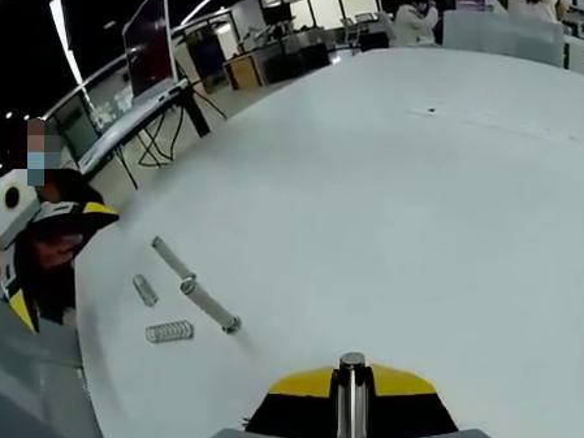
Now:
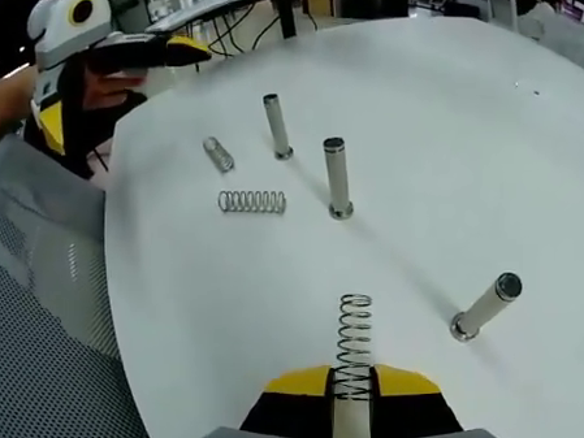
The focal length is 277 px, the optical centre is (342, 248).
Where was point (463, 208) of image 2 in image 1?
[339, 291]
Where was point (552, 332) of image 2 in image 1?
[453, 394]
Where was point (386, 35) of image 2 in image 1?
[288, 106]
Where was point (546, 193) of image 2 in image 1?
[439, 232]
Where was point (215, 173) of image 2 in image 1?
[145, 307]
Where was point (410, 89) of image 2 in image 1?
[297, 168]
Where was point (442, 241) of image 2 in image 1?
[318, 333]
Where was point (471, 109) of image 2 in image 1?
[356, 167]
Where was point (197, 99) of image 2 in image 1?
[131, 229]
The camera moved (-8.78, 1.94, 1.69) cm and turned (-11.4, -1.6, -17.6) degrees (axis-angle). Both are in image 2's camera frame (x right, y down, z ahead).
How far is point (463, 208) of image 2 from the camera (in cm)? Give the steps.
Match in image 1: (339, 291)
Lens distortion: too large to triangulate
Depth by eye ≈ 18.5 cm
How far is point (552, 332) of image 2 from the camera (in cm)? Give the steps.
Match in image 1: (453, 394)
Lens distortion: too large to triangulate
Depth by eye ≈ 13.0 cm
